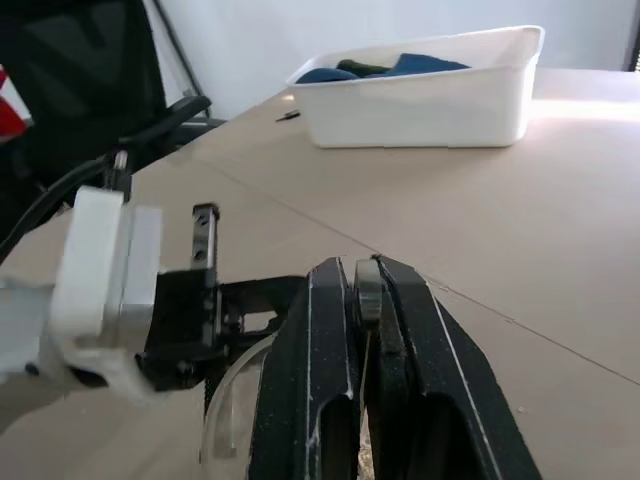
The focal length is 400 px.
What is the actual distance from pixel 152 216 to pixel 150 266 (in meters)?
0.021

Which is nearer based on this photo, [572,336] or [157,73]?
[572,336]

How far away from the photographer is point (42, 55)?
0.935 m

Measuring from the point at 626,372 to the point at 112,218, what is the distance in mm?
256

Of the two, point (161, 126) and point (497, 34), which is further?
point (161, 126)

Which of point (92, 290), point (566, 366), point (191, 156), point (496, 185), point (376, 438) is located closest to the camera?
point (376, 438)

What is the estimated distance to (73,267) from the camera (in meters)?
0.123

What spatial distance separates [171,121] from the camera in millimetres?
872

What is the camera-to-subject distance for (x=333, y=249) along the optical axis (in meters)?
0.350

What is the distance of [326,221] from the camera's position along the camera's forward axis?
1.259ft

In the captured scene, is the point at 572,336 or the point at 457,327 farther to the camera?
the point at 572,336

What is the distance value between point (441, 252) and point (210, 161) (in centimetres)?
39.3

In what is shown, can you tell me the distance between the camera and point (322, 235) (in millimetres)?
370

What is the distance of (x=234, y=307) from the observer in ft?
0.592

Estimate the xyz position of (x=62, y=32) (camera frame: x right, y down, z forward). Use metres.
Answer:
(-0.590, -0.484, 0.914)

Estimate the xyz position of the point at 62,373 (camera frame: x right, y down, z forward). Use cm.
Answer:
(-9.6, 5.1, 14.8)

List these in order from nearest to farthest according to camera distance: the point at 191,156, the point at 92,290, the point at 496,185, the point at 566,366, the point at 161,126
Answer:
the point at 92,290 < the point at 566,366 < the point at 496,185 < the point at 191,156 < the point at 161,126

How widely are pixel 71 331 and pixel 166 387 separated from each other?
0.188ft

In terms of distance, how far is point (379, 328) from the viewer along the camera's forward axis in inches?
2.62

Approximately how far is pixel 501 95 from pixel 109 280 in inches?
14.45

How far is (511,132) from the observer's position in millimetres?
387

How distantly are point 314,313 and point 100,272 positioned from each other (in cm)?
8.8

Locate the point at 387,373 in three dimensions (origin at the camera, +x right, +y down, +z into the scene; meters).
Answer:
(0.011, 0.021, 0.060)
